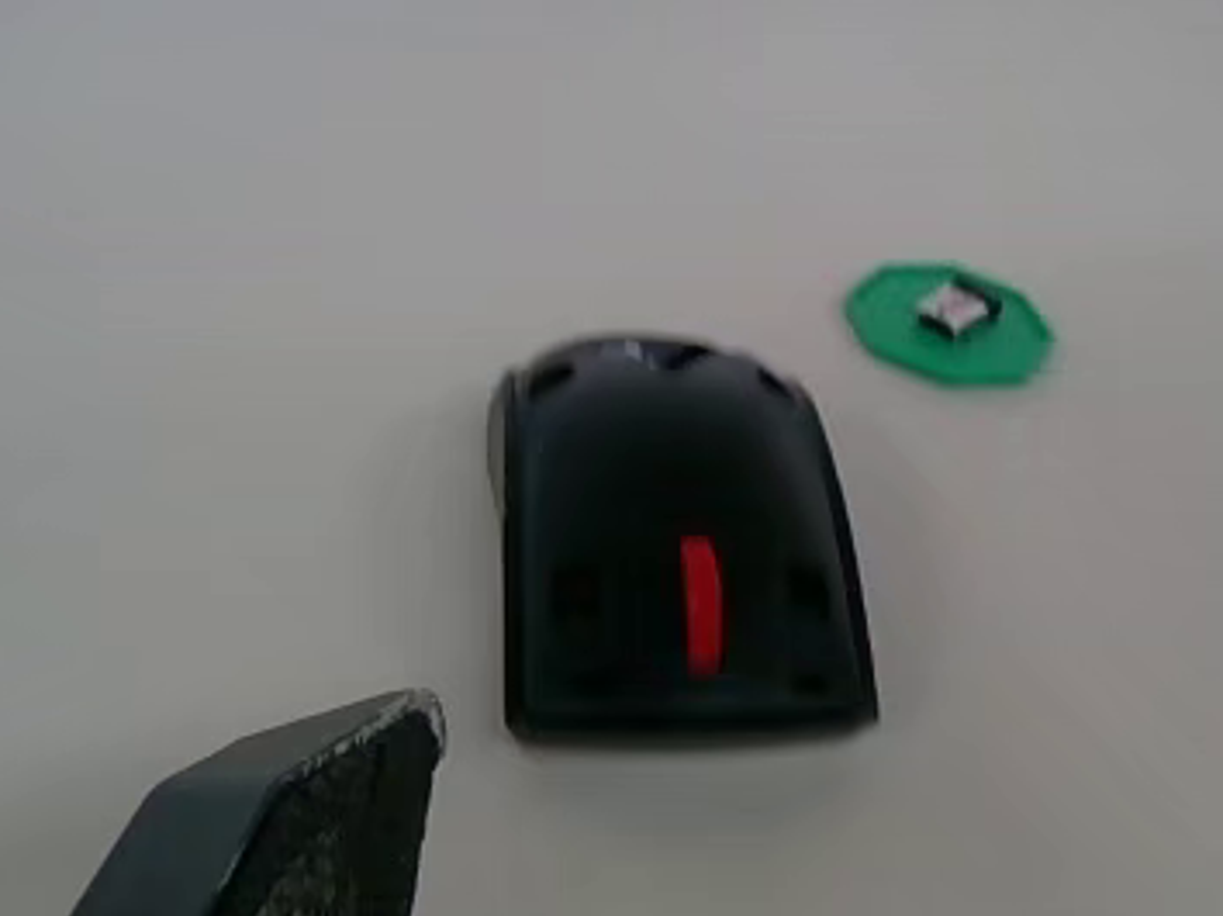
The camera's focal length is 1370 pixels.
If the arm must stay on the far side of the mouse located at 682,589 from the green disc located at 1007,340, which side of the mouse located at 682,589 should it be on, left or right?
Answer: left
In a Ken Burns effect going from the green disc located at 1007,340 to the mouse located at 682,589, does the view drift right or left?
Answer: left
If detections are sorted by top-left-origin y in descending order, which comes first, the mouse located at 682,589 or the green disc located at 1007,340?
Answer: the mouse
